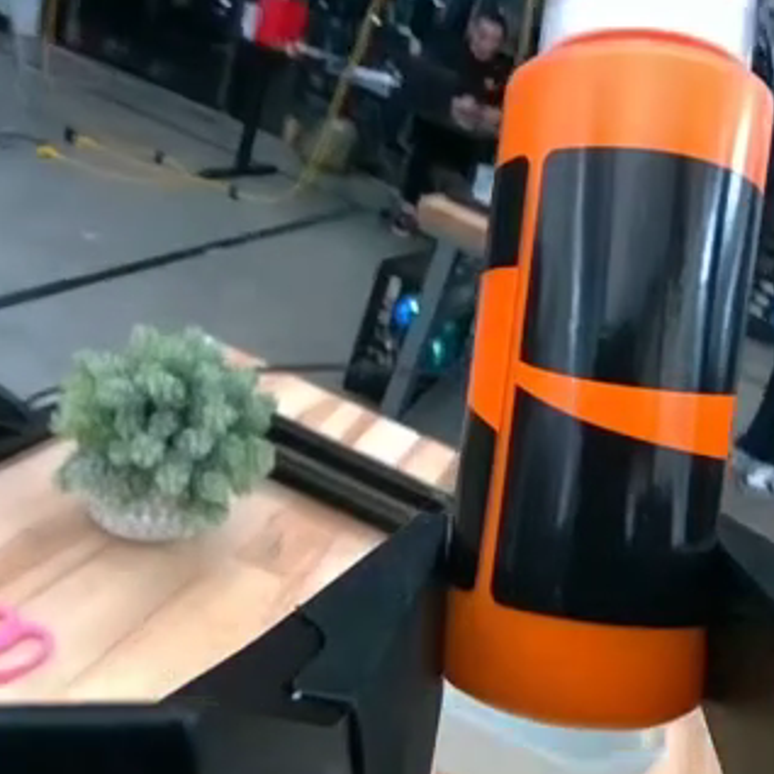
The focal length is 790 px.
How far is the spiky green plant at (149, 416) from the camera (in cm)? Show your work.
Actual span ≈ 13.4 cm
Edges: (62, 396), (270, 445)
Apparent span = √((270 - 62)² + (445 - 396)²) = 214 px
Distance = focal length × actual span / apparent span = 790 × 13.4 / 214 = 49.5 cm
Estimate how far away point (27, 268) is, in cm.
280.6
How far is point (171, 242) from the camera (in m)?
3.507
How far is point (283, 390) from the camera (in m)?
0.822
